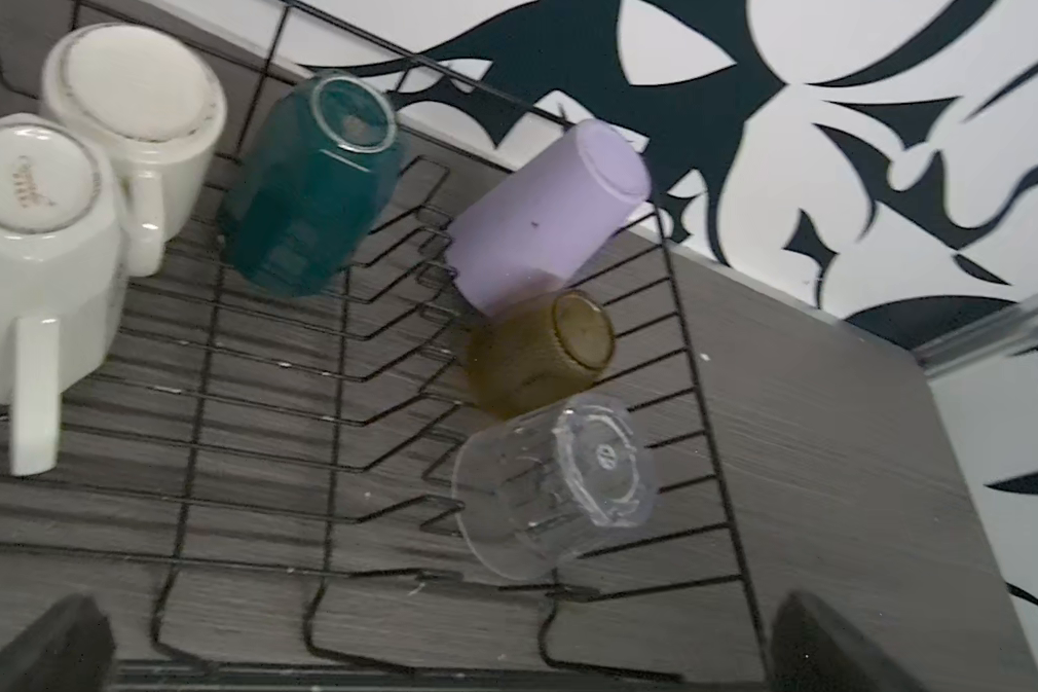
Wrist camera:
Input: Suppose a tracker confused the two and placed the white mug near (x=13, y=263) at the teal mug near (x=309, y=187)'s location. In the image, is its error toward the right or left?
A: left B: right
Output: B
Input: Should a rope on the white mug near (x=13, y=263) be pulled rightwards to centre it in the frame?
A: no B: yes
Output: B
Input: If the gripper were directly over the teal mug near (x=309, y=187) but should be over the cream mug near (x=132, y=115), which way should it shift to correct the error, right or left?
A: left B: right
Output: A
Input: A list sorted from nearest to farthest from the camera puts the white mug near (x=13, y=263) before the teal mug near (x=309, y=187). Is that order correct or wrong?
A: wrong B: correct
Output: B
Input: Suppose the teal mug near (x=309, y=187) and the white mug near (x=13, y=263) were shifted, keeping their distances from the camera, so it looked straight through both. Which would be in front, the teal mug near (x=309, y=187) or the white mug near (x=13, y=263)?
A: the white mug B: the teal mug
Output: A
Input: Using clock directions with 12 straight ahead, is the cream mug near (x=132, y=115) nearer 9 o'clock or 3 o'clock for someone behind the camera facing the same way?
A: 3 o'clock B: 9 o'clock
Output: B
